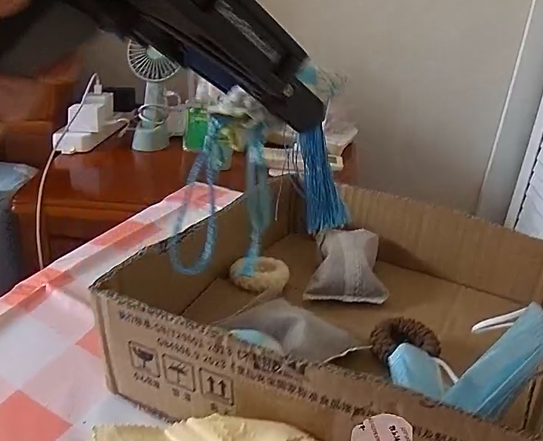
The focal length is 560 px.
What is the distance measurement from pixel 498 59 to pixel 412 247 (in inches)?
26.58

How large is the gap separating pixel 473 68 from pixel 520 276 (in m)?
0.675

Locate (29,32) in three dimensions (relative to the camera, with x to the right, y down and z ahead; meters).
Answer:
(-0.077, -0.061, 0.159)

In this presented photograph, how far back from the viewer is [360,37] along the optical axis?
100.0 cm

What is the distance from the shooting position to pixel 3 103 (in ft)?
0.553

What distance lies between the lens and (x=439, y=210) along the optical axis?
17.69 inches

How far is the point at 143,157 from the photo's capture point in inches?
34.32

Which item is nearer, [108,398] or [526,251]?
[108,398]

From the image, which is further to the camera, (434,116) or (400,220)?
(434,116)

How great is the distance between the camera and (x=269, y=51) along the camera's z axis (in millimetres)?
187

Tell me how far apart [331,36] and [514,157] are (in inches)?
16.68

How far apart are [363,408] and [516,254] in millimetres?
251

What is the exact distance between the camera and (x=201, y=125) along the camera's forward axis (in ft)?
2.874

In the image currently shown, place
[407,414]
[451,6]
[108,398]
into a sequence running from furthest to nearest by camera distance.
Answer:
[451,6], [108,398], [407,414]

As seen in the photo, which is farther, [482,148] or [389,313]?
[482,148]

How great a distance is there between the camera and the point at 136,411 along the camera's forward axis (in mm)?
325

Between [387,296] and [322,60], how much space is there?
2.336 feet

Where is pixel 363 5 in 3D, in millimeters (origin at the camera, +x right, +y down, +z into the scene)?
(149, -400, 976)

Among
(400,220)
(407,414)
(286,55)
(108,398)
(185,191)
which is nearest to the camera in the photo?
(286,55)

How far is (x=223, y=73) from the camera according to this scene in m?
0.210

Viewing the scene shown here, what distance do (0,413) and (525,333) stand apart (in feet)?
1.033

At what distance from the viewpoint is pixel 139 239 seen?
1.689ft

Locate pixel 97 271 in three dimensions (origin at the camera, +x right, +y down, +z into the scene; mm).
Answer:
(-148, 37, 462)
